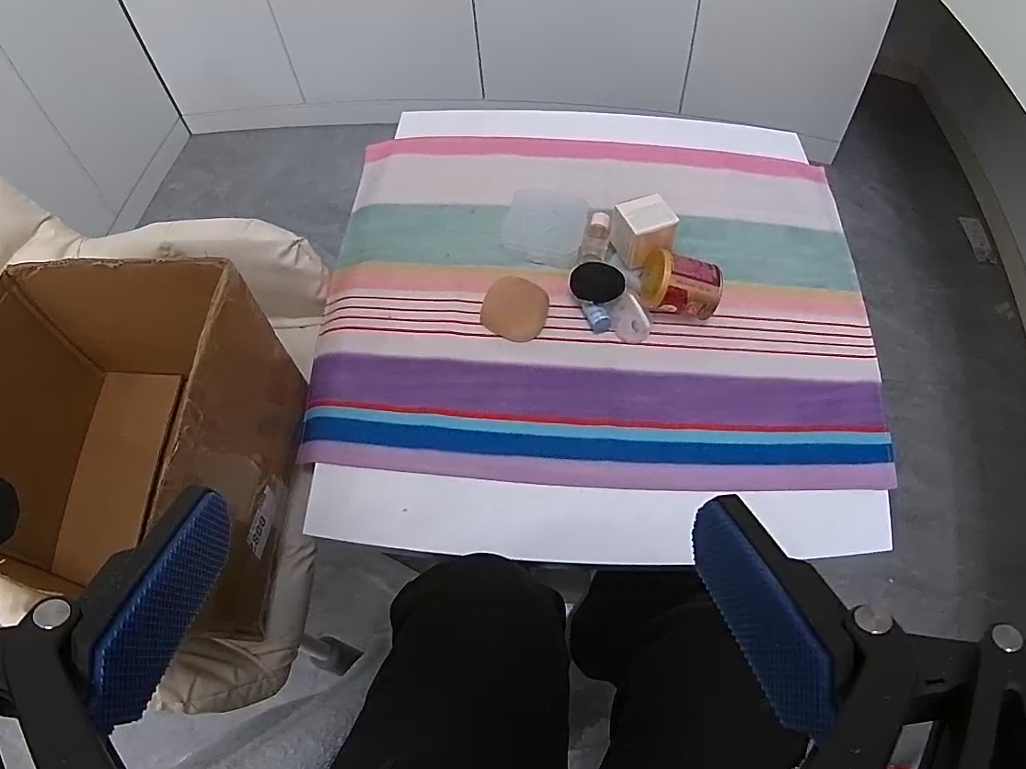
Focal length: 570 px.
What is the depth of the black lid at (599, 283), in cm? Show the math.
Actual size: about 5.5 cm
Opposite edges: (569, 283), (625, 283)
Size in the image = 625 - 569 = 56 px
Distance from the camera = focal length * actual size / size in the image = 570 * 5.5 / 56 = 56.0 cm
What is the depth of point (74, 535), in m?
0.509
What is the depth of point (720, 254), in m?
0.561
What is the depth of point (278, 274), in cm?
57.5
